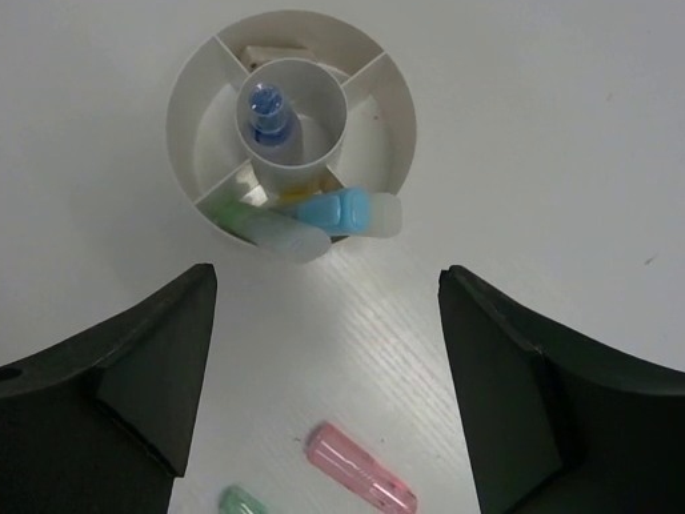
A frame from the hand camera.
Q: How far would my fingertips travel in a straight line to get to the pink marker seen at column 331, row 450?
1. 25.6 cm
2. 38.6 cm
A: 1
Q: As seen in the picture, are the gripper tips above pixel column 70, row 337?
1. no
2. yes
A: 2
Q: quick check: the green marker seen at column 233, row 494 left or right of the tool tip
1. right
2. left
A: 2
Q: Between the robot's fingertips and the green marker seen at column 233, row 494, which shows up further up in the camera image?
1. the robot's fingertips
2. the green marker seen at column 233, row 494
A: 1
